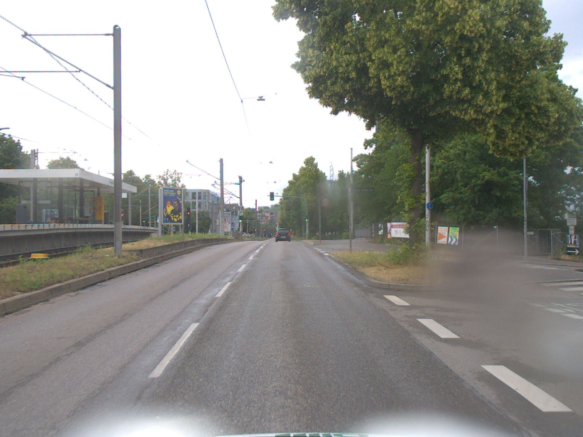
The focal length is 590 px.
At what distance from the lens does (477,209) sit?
34.8m

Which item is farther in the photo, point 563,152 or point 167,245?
point 563,152

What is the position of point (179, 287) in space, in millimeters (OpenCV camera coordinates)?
(-2535, 1494, 13352)

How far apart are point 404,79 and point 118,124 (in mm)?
10001

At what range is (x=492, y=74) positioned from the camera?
14.4 metres

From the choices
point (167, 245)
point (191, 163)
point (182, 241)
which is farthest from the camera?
point (191, 163)

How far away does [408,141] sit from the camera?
16846 millimetres

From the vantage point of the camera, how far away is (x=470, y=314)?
9.41 metres

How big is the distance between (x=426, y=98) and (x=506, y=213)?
22.0 metres

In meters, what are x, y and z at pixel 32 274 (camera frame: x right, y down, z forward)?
(-5.08, 1.06, 11.57)

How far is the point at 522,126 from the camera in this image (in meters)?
15.7

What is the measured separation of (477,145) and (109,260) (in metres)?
24.2

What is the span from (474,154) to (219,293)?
85.9ft

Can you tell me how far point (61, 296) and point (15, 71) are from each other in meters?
10.7

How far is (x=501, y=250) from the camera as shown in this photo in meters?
33.3

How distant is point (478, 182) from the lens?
113ft

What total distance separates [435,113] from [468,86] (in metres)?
1.02

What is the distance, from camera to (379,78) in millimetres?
14944

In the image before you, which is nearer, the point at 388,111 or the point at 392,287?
the point at 392,287

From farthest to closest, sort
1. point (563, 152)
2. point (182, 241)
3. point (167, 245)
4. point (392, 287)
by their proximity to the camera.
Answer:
point (563, 152) > point (182, 241) > point (167, 245) > point (392, 287)

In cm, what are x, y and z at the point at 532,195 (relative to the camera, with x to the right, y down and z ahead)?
(1482, -138, 3626)

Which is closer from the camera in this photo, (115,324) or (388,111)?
(115,324)

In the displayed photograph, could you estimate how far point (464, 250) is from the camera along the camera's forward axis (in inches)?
1349
